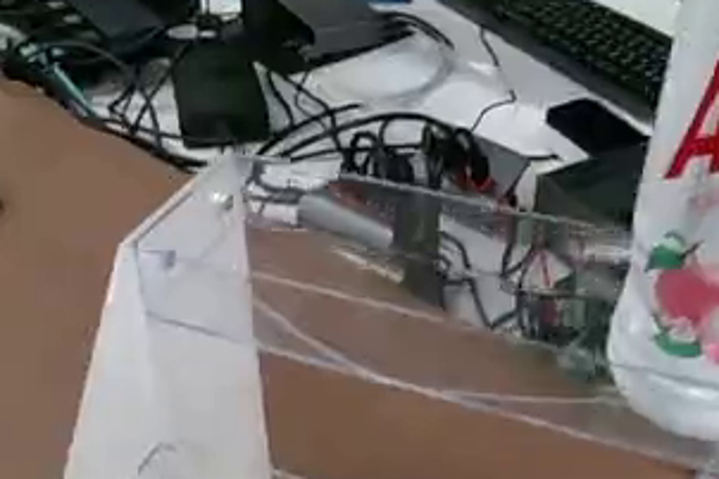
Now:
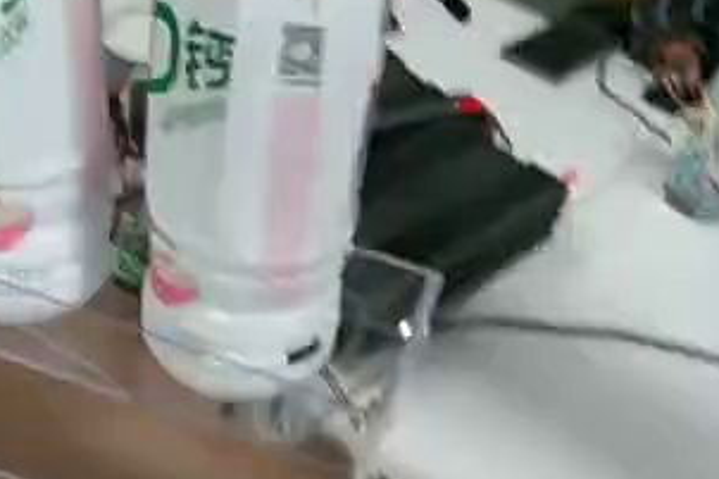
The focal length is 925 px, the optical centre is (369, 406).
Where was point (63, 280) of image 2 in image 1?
out of view
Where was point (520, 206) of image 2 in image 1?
out of view
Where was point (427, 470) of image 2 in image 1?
out of view
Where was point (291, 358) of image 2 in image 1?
out of view
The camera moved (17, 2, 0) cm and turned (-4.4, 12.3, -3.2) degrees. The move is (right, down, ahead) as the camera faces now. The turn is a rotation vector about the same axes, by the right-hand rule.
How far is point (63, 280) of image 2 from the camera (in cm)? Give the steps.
Match in image 1: out of view, so can't triangulate
Depth by eye ≈ 30.4 cm
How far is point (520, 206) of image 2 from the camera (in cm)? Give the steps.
Match in image 1: out of view, so can't triangulate
Depth by eye ≈ 67.2 cm
